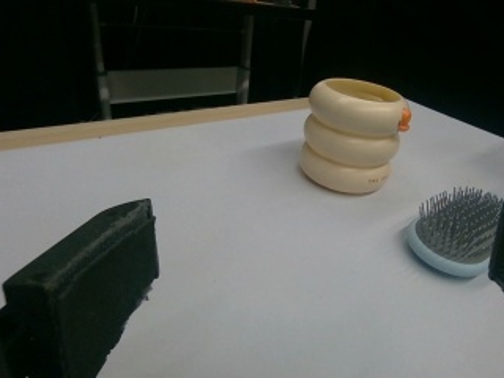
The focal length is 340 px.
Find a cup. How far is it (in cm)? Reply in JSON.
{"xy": [353, 136], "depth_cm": 32.4}
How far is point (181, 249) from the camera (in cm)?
25.6
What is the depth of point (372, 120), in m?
0.31
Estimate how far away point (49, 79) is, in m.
1.21
